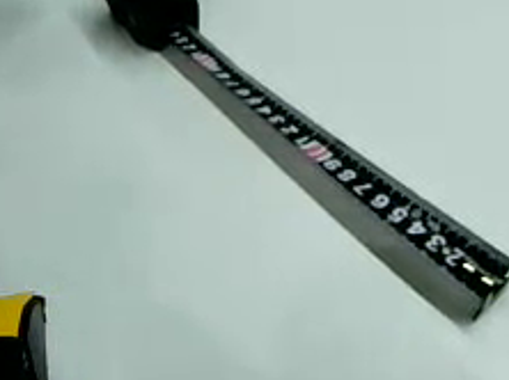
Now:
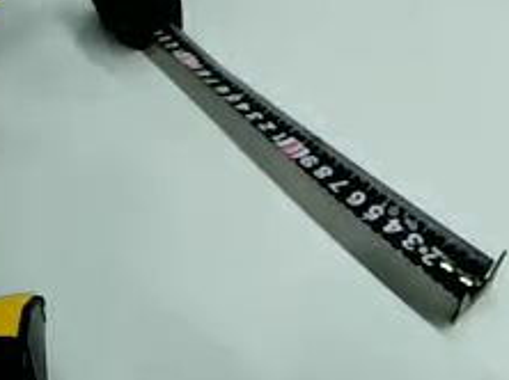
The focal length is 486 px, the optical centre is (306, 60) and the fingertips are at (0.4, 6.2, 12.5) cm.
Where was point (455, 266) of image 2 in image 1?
[477, 267]
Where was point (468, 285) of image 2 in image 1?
[490, 284]
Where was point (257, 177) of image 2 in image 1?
[280, 179]
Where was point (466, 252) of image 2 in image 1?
[487, 253]
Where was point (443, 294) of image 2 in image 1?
[466, 293]
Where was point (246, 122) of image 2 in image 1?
[268, 125]
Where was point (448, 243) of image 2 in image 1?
[470, 244]
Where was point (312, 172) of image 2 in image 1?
[336, 175]
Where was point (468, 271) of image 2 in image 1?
[490, 270]
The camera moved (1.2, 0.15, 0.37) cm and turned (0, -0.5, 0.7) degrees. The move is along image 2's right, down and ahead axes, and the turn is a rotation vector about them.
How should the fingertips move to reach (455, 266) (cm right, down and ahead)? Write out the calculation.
In image 1: (477, 267)
Lens distortion: too large to triangulate
Depth by eye ≈ 16.0 cm
Right of the camera ≈ 5.4 cm
Down from the camera ≈ 7.5 cm
From the fingertips = (right, down, depth) − fingertips = (5.4, 7.5, 16.0) − (0.4, 6.2, 12.5) = (5.0, 1.3, 3.5) cm
If I closed now, would that point be between the fingertips? no
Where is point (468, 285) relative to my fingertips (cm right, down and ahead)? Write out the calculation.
In image 1: (490, 284)
Lens distortion: too large to triangulate
Depth by eye ≈ 15.3 cm
Right of the camera ≈ 5.8 cm
Down from the camera ≈ 8.0 cm
From the fingertips = (right, down, depth) − fingertips = (5.8, 8.0, 15.3) − (0.4, 6.2, 12.5) = (5.4, 1.8, 2.8) cm
If I closed now, would that point be between the fingertips? no
